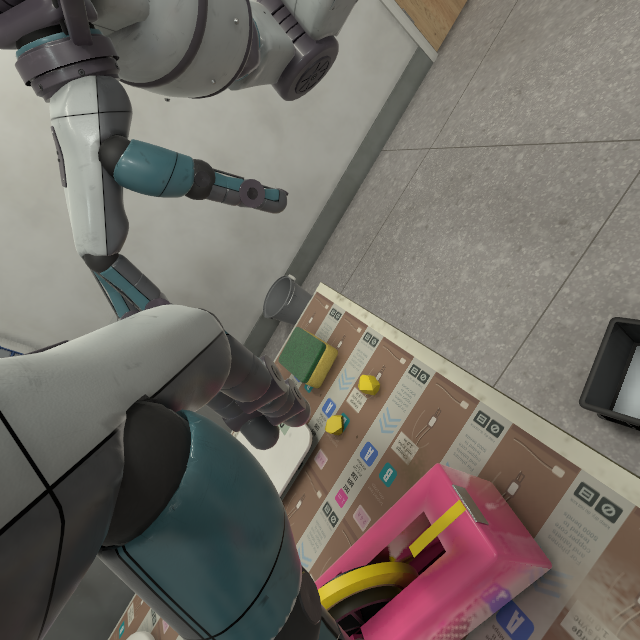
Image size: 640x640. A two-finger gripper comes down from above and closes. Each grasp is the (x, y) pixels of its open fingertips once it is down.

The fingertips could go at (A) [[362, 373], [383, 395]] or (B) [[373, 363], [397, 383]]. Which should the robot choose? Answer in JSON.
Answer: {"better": "A", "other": "misses"}

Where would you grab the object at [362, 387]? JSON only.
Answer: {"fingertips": [[365, 402], [379, 369]]}

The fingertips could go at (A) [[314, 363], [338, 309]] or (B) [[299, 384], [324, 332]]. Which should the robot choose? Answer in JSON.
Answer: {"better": "B", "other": "finger_hits_object"}

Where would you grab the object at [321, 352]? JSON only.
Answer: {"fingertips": [[298, 382], [324, 333]]}

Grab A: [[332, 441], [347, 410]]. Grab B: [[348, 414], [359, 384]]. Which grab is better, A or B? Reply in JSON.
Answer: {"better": "A", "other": "misses"}

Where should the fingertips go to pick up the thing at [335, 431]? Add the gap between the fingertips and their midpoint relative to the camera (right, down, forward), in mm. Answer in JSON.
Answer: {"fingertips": [[323, 422], [354, 431]], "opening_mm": 65, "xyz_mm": [24, 138, 548]}

